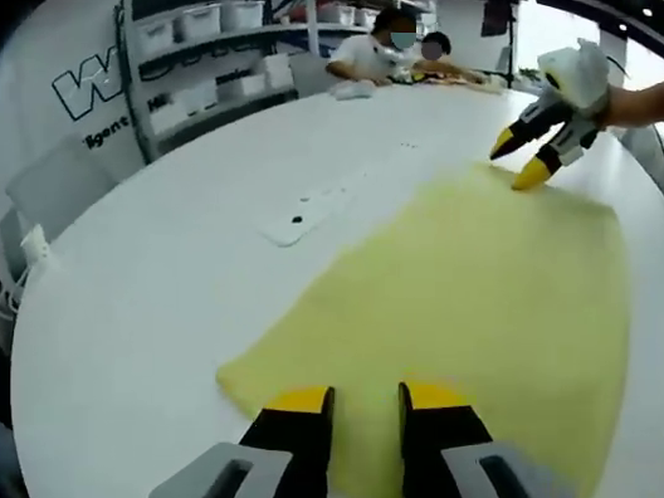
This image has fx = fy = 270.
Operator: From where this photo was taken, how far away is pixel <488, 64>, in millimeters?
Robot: Approximately 2629 mm.
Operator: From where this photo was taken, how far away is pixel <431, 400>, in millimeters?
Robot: Approximately 86 mm.
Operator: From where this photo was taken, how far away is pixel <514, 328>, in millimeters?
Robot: Approximately 128 mm.
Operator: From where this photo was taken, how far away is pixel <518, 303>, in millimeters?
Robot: Approximately 140 mm.
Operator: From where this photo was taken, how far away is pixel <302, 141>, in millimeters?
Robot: Approximately 432 mm.
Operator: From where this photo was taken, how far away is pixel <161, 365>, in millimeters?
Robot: Approximately 145 mm.
